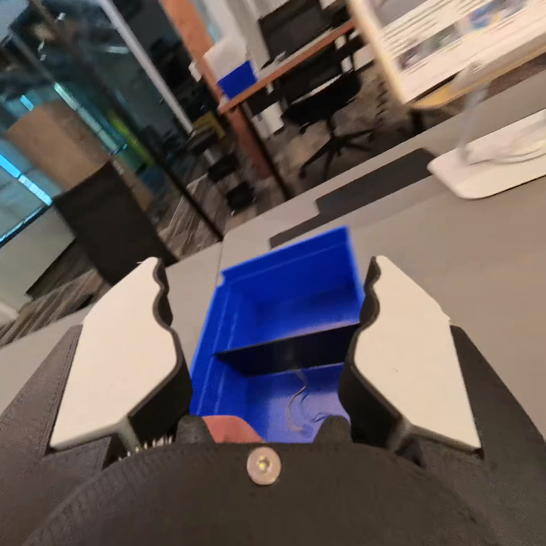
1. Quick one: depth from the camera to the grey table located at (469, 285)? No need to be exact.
~34 cm
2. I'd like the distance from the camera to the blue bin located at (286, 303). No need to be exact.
~47 cm
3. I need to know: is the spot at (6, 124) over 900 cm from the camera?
no
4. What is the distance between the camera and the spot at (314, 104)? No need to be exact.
~193 cm
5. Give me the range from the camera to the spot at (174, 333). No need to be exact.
~8 cm
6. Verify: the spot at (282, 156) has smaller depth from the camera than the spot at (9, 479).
no
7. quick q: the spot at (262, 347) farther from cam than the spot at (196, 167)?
no
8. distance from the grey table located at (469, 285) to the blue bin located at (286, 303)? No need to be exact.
~26 cm
